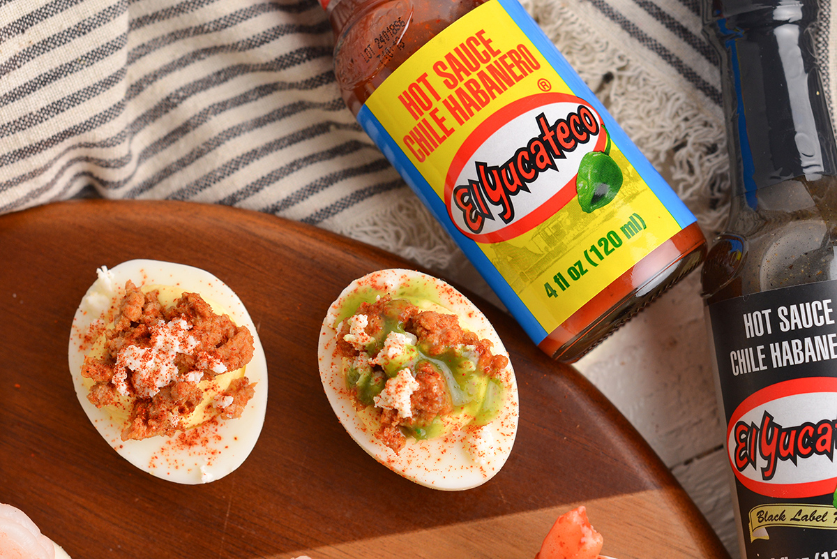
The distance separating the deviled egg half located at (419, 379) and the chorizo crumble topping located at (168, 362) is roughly 5.7 cm.
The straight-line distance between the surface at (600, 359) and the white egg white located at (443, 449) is 6.1 cm.
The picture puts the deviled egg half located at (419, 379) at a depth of 17.4 cm.
